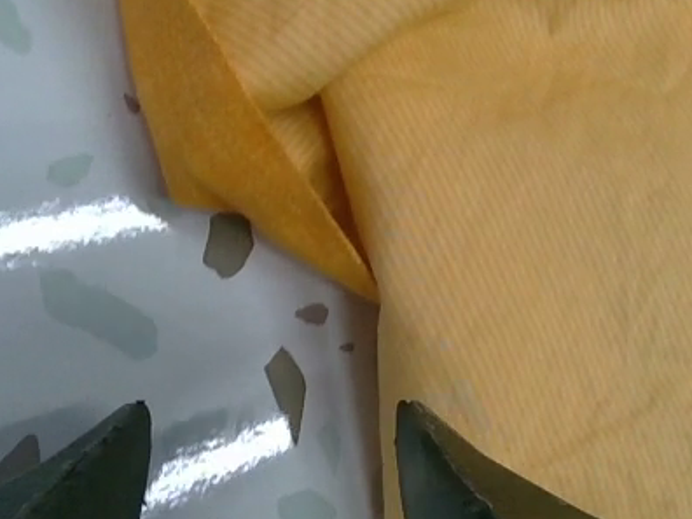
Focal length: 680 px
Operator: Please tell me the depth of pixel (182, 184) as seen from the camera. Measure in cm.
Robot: 16 centimeters or so.
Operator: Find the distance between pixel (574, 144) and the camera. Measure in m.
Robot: 0.19 meters from the camera.
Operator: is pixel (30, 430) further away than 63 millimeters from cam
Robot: yes
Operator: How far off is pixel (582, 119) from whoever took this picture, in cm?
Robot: The depth is 20 centimeters.
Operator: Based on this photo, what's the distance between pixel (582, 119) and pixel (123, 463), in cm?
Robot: Best guess: 15 centimeters.
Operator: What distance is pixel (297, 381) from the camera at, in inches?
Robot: Roughly 7 inches from the viewpoint.
